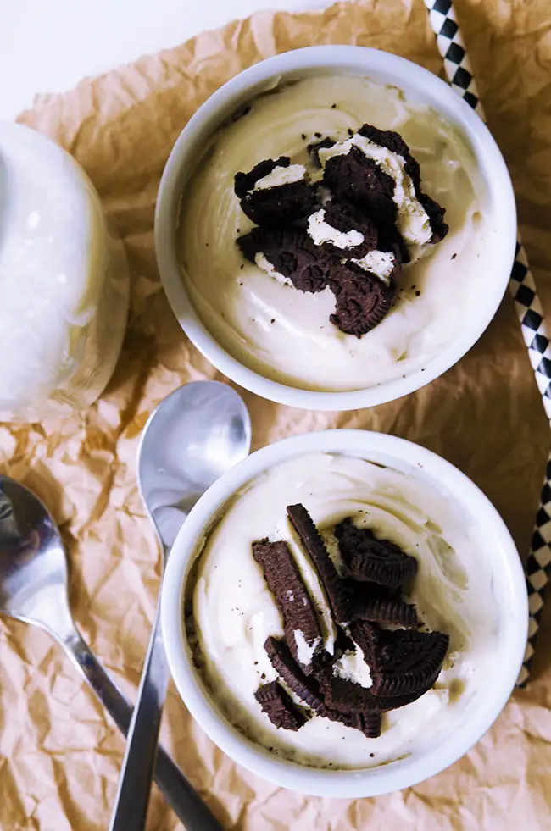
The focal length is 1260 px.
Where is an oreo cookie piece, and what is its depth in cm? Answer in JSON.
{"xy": [290, 601], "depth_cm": 28.8}
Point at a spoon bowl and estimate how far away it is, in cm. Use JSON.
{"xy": [189, 451], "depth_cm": 35.4}
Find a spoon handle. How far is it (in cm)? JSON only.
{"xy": [123, 719], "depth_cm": 35.4}
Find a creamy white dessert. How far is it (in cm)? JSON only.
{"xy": [258, 616], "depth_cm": 29.6}
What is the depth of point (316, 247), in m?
0.302
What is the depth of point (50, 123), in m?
0.362
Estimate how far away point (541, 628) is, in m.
0.348
